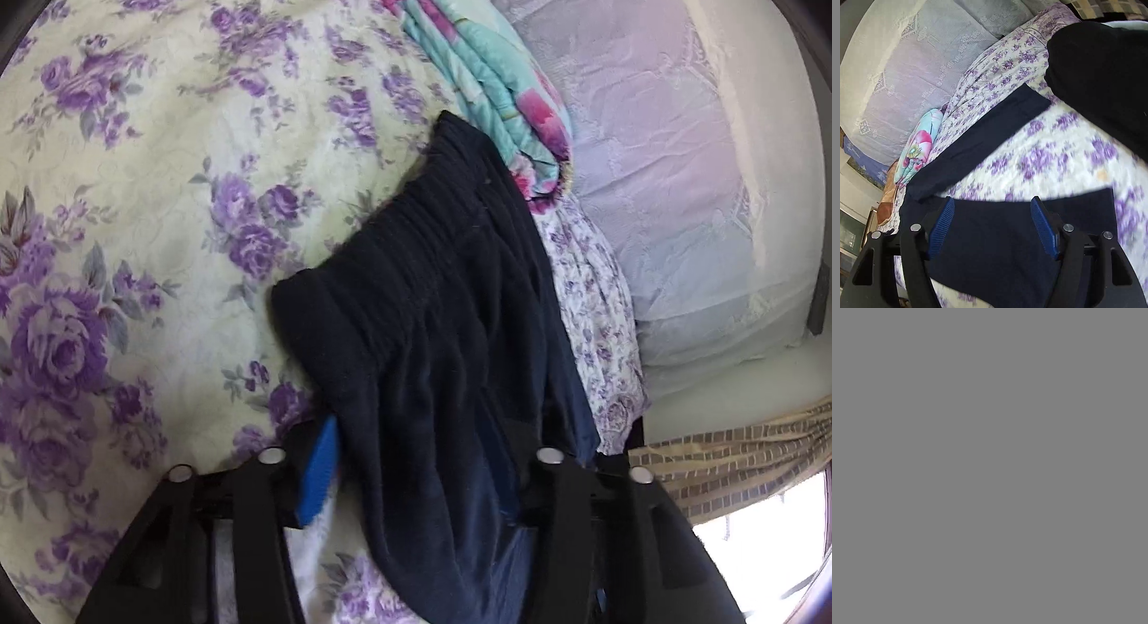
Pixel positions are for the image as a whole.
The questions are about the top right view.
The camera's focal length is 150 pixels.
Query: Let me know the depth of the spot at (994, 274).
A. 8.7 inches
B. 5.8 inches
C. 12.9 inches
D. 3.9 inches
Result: B
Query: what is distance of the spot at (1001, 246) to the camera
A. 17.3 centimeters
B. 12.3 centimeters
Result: A
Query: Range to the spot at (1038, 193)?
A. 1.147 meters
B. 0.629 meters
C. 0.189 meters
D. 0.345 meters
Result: C
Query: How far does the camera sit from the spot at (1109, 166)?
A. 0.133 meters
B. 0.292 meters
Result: A
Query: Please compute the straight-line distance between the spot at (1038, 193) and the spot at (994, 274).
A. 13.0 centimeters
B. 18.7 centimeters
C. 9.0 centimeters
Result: A
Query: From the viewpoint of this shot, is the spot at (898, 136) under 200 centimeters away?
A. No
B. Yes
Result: B
